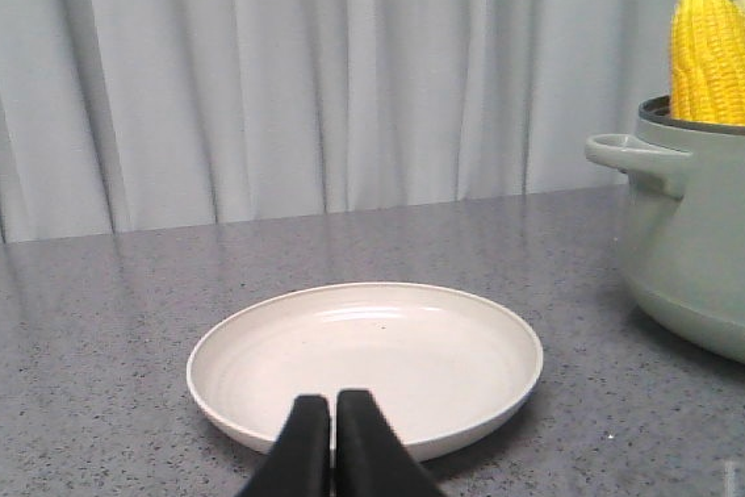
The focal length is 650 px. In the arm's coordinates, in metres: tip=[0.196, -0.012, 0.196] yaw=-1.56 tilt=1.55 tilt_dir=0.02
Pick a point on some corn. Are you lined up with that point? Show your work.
Corn: pixel (716, 63)
Going straight down, the gripper lands: below the image
Offset right in the image ~ 0.229 m
Offset up in the image ~ 0.293 m
Image right, in the arm's axes = (cos(yaw), sin(yaw)) = (cos(-1.56), sin(-1.56)) = (0.011, -1.000)
Image up, in the arm's axes = (-sin(yaw), cos(yaw)) = (1.000, 0.011)
Move = offset right * image right + offset up * image up = 0.229 * (0.011, -1.000) + 0.293 * (1.000, 0.011) = (0.296, -0.226) m
Goal = tip + move = (0.196, -0.012) + (0.296, -0.226) = (0.492, -0.238) m
Length of the move = sqrt(0.296**2 + (-0.226)**2) = 0.372 m
Lined up (within 0.02 m)? 0.372 >= 0.02, so no
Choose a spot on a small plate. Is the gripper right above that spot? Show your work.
Small plate: pixel (447, 362)
Going straight down, the gripper lands: below the image
Offset right in the image ~ 0.063 m
Offset up in the image ~ 0.238 m
Image right, in the arm's axes = (cos(yaw), sin(yaw)) = (cos(-1.56), sin(-1.56)) = (0.011, -1.000)
Image up, in the arm's axes = (-sin(yaw), cos(yaw)) = (1.000, 0.011)
Move = offset right * image right + offset up * image up = 0.063 * (0.011, -1.000) + 0.238 * (1.000, 0.011) = (0.239, -0.060) m
Goal = tip + move = (0.196, -0.012) + (0.239, -0.060) = (0.435, -0.072) m
Length of the move = sqrt(0.239**2 + (-0.060)**2) = 0.246 m
Lined up (within 0.02 m)? 0.246 >= 0.02, so no
